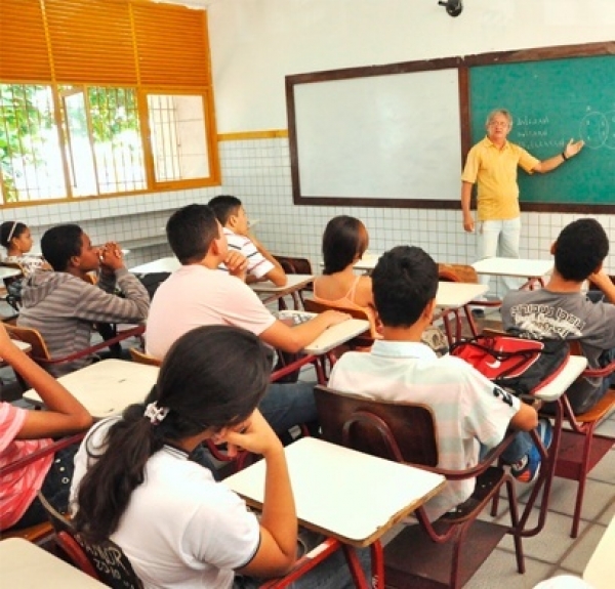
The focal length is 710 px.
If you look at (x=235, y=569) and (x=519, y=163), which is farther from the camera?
(x=519, y=163)

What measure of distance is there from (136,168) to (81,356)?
14.6 ft

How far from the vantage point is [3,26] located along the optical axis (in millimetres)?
6082

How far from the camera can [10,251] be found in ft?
17.4

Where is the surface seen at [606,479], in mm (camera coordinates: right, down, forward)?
(1243, 772, 2945)

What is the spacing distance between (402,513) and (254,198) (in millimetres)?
6452

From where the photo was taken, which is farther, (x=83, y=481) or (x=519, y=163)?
(x=519, y=163)

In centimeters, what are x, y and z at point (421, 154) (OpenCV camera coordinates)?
(100, -123, 620)

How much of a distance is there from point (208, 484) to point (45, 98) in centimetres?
608

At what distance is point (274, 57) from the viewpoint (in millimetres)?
7078

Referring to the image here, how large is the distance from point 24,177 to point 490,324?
4299mm

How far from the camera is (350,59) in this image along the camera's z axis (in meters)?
6.47

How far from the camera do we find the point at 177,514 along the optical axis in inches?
48.6

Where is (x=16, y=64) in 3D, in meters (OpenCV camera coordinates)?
(-2.56, -2.03, 6.23)

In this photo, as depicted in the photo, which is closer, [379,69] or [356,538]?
[356,538]

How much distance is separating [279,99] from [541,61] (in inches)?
108

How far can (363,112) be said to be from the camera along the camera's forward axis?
256 inches

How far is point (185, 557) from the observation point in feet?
4.11

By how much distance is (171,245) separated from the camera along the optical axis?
276cm

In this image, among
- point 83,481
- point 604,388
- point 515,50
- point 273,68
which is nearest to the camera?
point 83,481

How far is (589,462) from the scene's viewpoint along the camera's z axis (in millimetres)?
2621

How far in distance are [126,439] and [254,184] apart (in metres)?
6.54

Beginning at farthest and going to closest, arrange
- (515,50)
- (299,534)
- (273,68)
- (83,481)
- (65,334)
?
(273,68)
(515,50)
(65,334)
(299,534)
(83,481)
